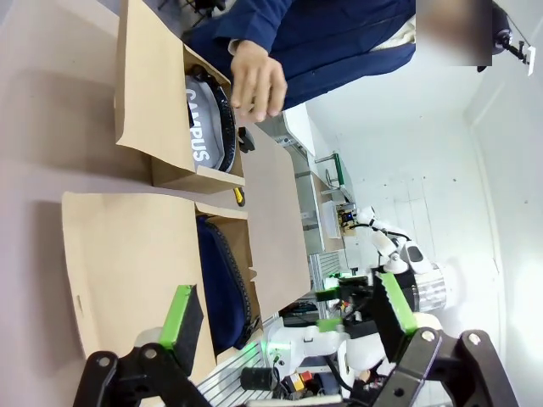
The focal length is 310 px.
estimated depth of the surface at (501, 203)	103.1in
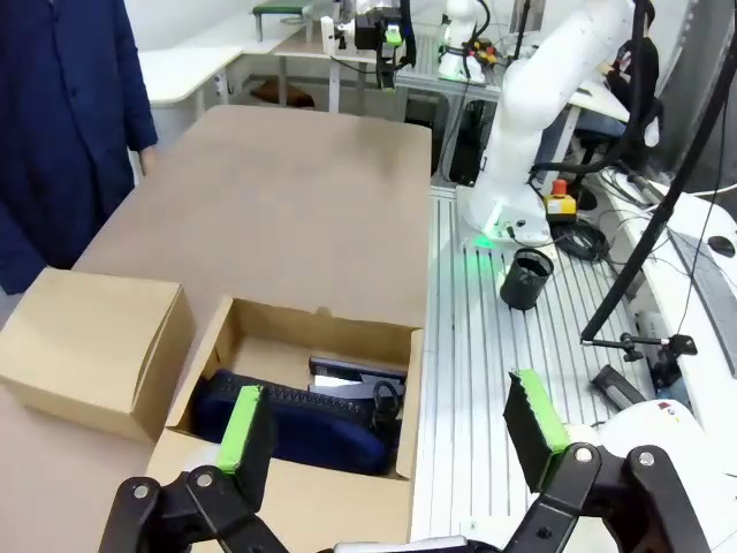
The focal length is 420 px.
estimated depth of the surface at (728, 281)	36.3in
